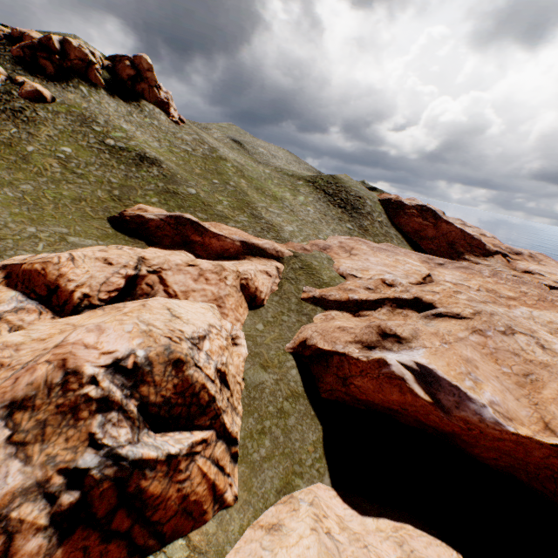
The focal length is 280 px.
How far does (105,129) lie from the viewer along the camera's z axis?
128 feet

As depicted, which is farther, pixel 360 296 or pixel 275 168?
pixel 275 168

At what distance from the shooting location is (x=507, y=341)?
78.6 feet

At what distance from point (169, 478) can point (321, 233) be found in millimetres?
36736

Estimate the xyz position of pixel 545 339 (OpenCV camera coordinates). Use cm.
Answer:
(2458, 559, 2575)

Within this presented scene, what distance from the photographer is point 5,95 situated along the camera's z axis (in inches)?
1366

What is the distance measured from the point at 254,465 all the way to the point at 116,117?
167ft

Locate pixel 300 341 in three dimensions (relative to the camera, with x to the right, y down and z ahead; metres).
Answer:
(1.76, 5.13, 22.97)

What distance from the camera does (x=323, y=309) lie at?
27.9 m

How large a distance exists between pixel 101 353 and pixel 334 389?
15021 mm

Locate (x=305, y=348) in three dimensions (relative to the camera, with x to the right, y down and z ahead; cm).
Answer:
(212, 553, 2225)

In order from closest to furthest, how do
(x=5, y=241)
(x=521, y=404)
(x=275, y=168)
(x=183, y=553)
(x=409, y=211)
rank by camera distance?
(x=183, y=553), (x=521, y=404), (x=5, y=241), (x=409, y=211), (x=275, y=168)

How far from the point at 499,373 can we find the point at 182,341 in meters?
22.7

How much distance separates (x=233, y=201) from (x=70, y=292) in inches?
1021

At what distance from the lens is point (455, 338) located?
21531mm

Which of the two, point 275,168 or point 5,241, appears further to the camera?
point 275,168

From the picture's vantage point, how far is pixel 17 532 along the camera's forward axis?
8.44m

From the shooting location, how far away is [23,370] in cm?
1170

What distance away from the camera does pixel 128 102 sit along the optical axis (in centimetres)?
4809

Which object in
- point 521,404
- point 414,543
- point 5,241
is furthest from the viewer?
point 5,241

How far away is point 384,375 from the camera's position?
17.3 meters

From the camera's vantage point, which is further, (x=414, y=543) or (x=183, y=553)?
(x=414, y=543)

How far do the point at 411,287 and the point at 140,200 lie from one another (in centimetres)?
3171
